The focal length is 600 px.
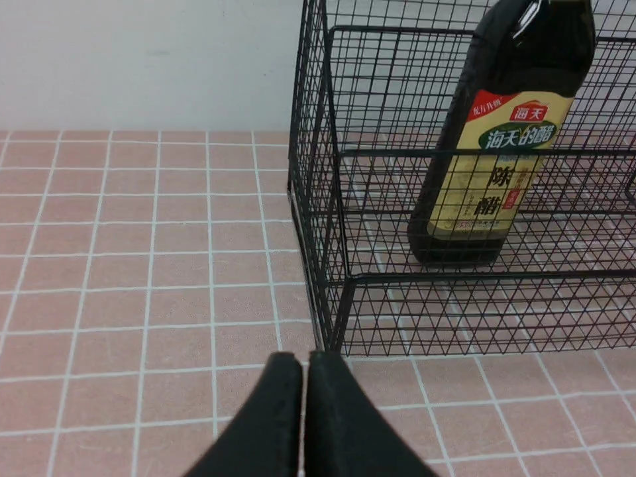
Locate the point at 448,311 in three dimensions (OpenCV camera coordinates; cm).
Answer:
(10.2, 5.8, 47.4)

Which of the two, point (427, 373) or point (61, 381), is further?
point (427, 373)

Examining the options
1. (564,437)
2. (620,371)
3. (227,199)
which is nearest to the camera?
(564,437)

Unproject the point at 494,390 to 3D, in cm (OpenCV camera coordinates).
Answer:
(12.3, 10.6, 42.2)

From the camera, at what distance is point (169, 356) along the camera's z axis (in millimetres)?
414

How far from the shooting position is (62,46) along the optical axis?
0.54m

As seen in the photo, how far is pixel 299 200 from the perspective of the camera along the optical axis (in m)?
0.50

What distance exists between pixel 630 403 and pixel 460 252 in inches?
6.16

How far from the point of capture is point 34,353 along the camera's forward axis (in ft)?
1.32

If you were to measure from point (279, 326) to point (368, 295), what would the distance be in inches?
3.07

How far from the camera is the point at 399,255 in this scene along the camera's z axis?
0.52 m

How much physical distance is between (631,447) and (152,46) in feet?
1.66

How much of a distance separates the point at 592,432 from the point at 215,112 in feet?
1.45

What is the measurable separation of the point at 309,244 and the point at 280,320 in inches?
2.52

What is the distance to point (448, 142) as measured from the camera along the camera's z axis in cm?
39.4

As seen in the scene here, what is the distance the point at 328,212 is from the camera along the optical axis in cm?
37.8

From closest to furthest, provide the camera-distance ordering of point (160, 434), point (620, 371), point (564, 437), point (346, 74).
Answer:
point (160, 434) < point (564, 437) < point (620, 371) < point (346, 74)

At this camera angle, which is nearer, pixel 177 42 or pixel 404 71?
pixel 177 42

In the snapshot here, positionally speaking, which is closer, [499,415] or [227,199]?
[499,415]

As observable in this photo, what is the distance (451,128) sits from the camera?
0.39m

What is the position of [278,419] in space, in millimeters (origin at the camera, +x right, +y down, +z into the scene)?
(-6, 26, 87)

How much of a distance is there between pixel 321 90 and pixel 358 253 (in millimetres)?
156

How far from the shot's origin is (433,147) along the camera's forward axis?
65.4 centimetres
